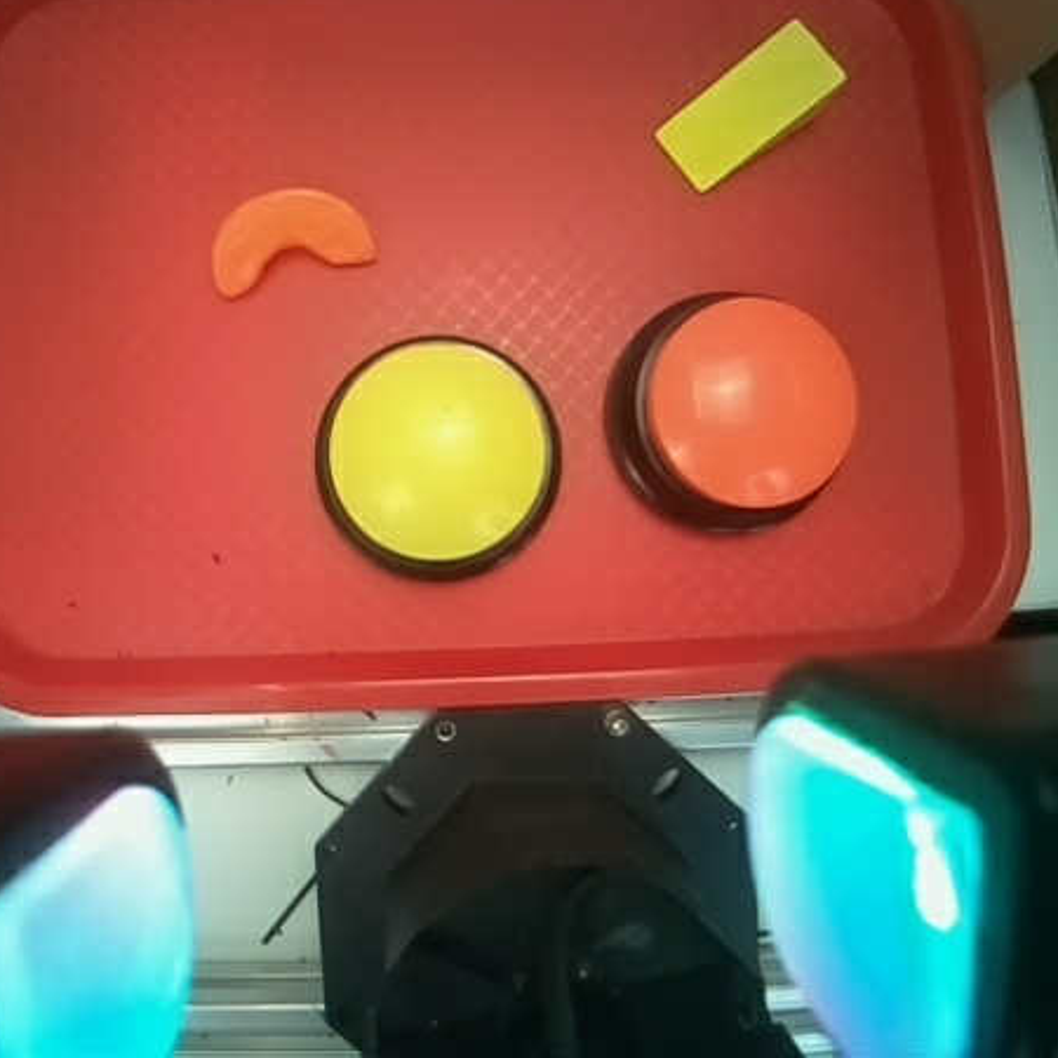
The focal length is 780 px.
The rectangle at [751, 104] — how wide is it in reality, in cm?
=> 3.2 cm
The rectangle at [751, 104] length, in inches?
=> 2.7 in
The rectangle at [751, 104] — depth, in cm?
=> 28.5 cm
